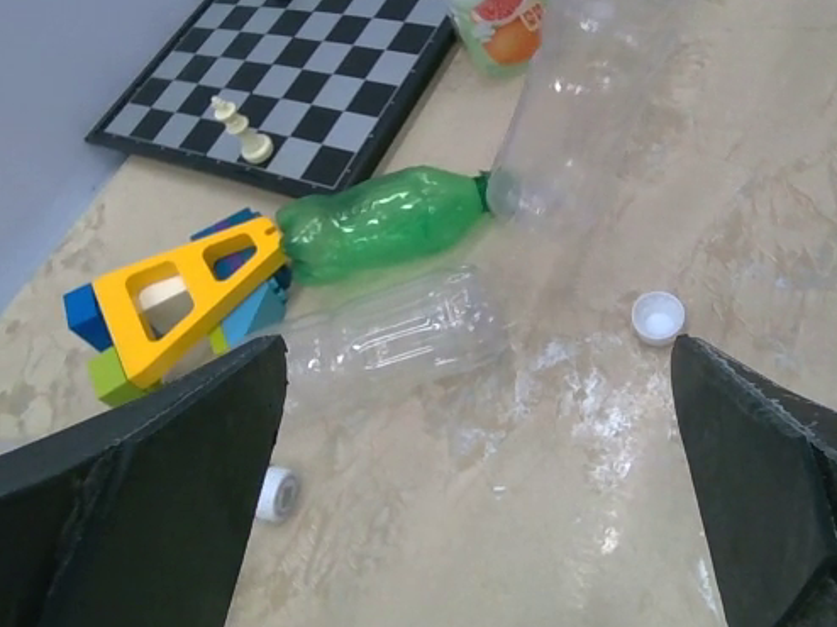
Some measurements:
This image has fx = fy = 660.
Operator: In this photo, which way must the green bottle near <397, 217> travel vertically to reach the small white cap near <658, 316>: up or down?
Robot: down
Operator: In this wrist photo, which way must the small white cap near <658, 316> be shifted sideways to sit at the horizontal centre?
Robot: left
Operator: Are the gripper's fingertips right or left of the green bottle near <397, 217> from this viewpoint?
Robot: right
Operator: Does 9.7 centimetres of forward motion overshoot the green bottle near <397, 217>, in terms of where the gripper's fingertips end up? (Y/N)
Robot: N.
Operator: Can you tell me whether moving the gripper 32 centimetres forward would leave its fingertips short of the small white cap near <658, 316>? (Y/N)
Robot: N.
